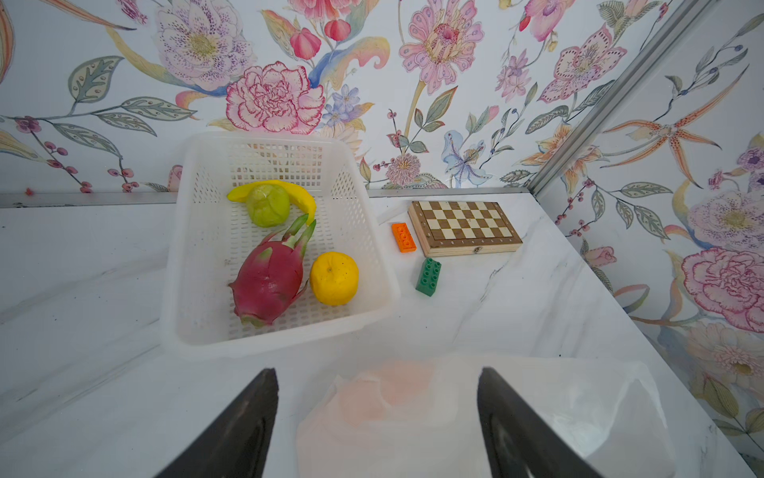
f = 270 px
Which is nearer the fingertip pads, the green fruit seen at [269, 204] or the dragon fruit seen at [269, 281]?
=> dragon fruit
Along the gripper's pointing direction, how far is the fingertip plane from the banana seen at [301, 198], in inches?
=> 16.3
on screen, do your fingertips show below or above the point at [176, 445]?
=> above
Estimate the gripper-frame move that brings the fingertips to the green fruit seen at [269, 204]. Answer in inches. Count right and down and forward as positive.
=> (-6.9, 2.8, 13.9)
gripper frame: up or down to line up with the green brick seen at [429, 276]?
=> down
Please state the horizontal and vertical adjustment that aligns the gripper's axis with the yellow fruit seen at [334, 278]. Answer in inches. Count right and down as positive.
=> (-2.3, 5.3)
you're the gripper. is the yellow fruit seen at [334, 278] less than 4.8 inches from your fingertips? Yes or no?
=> no
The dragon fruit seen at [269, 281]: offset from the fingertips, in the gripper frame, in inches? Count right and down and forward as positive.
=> (-5.3, 4.6, 8.6)
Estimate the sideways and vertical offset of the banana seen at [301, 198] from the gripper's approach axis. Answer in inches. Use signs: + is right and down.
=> (-5.4, 3.3)
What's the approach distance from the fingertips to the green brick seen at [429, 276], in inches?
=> 13.6
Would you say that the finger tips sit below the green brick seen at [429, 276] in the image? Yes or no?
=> yes
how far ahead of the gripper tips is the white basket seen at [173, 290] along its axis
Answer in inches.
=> 6.6
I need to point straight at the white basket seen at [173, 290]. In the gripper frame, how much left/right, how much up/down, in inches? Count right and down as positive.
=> (-8.4, 3.6)
